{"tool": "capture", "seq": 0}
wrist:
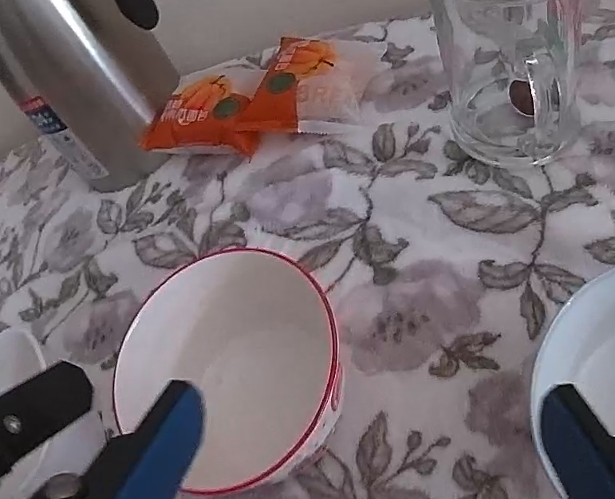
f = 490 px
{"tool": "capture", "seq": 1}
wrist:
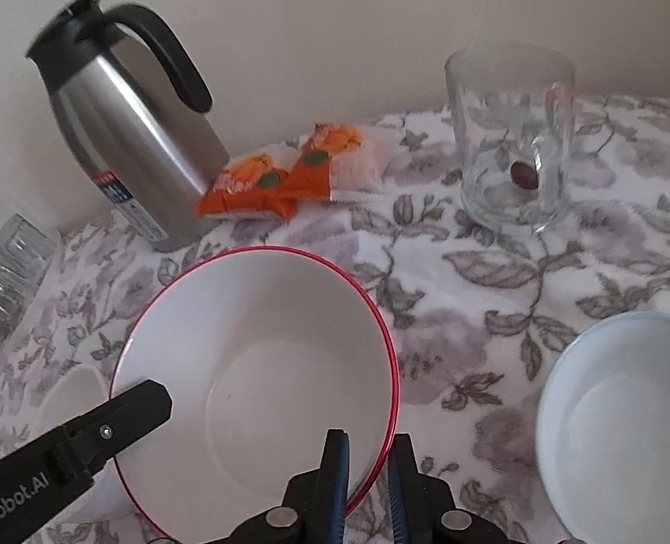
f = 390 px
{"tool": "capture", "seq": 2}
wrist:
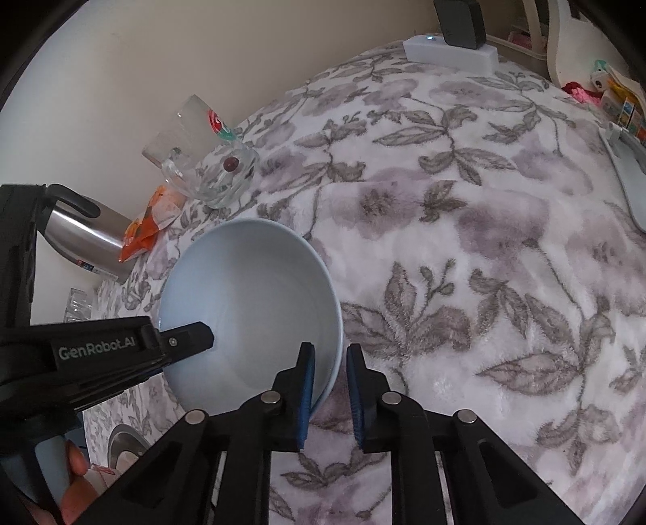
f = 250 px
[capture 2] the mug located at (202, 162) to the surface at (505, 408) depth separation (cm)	10.4
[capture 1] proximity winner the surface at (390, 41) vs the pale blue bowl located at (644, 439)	pale blue bowl located at (644, 439)
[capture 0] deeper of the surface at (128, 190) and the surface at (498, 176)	surface at (128, 190)
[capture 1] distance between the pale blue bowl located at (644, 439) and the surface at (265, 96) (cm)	46.1
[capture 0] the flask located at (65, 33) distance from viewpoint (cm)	30.1
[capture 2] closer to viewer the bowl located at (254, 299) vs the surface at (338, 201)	bowl located at (254, 299)
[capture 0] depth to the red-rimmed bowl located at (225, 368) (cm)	27.0
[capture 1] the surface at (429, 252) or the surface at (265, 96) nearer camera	surface at (429, 252)
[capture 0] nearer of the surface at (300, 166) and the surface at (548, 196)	surface at (548, 196)
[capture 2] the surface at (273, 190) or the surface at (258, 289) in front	surface at (258, 289)
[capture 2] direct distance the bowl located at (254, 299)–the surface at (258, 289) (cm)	0.7
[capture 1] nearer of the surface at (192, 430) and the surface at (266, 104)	surface at (192, 430)
